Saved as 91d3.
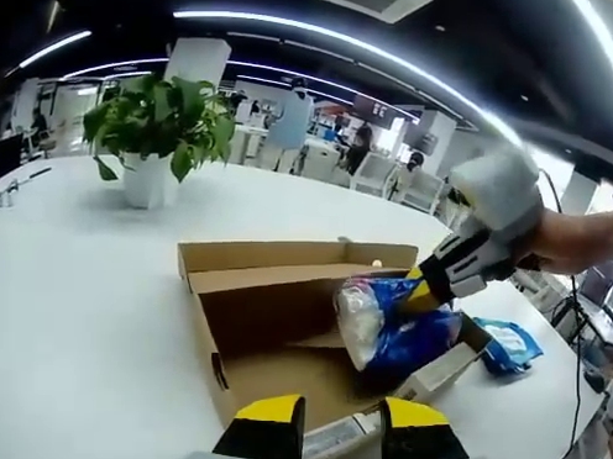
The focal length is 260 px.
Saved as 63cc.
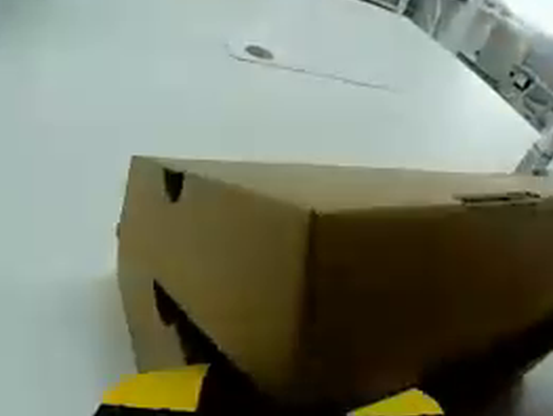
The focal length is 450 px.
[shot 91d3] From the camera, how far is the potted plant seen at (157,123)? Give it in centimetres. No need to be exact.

Somewhere near 39 centimeters.

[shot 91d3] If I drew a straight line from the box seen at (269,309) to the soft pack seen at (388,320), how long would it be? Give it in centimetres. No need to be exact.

About 12 centimeters.

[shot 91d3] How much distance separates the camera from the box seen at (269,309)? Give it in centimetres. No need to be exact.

Estimated at 24 centimeters.

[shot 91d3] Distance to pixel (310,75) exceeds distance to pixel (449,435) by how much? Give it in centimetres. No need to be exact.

It's 529 centimeters farther away.

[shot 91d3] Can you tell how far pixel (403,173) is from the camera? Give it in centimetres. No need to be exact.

About 314 centimeters.

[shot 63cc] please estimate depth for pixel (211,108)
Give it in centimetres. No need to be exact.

Roughly 44 centimeters.

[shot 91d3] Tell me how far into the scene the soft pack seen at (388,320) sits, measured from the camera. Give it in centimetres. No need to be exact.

The soft pack seen at (388,320) sits about 23 centimeters away.

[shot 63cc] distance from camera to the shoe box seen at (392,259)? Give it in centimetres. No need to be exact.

I'd say 7 centimeters.

